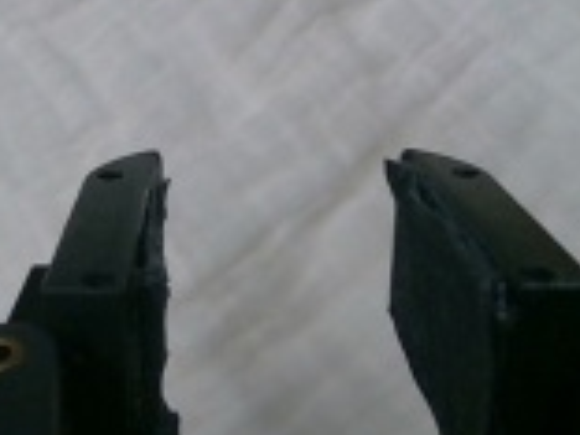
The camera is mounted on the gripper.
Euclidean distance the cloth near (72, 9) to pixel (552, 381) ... 14.9 cm
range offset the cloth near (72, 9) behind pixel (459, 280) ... 10.6 cm
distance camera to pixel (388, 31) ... 18.3 cm
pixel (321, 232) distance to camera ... 16.1 cm
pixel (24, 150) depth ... 16.9 cm
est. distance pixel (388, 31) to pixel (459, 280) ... 11.4 cm
